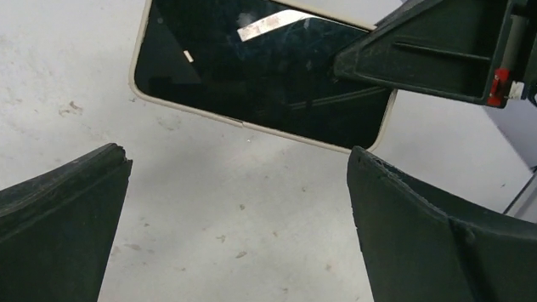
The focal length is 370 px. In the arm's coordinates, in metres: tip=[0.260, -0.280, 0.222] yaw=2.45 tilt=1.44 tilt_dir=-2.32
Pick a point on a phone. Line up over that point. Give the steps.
Phone: at (234, 52)
Spot straight below the gripper: (142, 245)
Offset right in the picture ~ 0.005 m
Offset up in the picture ~ 0.068 m
Picture right, in the arm's axes = (cos(yaw), sin(yaw)) = (cos(2.45), sin(2.45)) = (-0.770, 0.638)
Picture up, in the arm's axes = (-sin(yaw), cos(yaw)) = (-0.638, -0.770)
Move = offset right * picture right + offset up * picture up = 0.005 * (-0.770, 0.638) + 0.068 * (-0.638, -0.770) = (-0.047, -0.049) m
Goal = tip + move = (0.260, -0.280) + (-0.047, -0.049) = (0.213, -0.329) m
Length of the move = sqrt((-0.047)**2 + (-0.049)**2) = 0.068 m
Lined up to begin with (within 0.02 m)? 0.068 >= 0.02, so no
